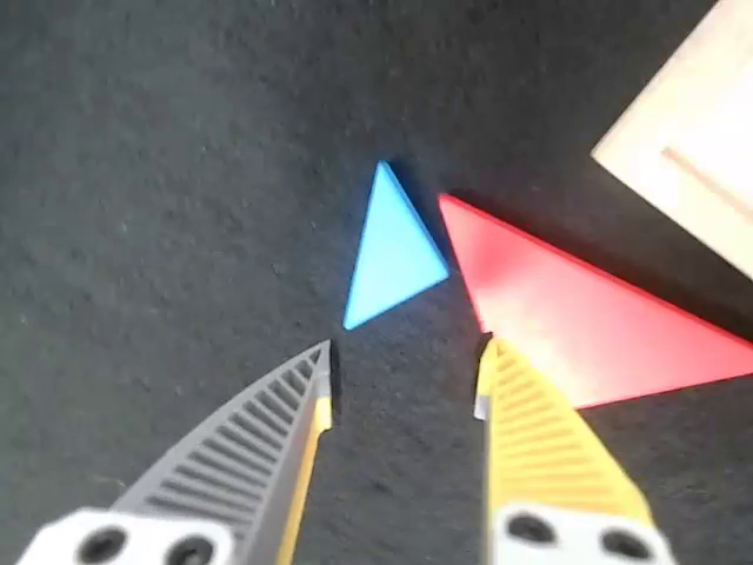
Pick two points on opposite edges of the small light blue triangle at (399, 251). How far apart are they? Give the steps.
Actual size: about 2.5 cm
Opposite edges: (359, 243), (446, 262)
Apparent size = sqrt((446 - 359)^2 + (262 - 243)^2) = 89 px
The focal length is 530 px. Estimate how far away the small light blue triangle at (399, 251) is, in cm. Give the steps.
Depth = focal length * actual size / apparent size = 530 * 2.5 / 89 = 14.9 cm
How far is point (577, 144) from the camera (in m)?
0.136
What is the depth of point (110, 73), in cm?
15.6
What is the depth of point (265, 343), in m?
0.174
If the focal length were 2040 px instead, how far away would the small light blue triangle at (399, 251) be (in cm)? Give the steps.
Depth = focal length * actual size / apparent size = 2040 * 2.5 / 89 = 57.3 cm
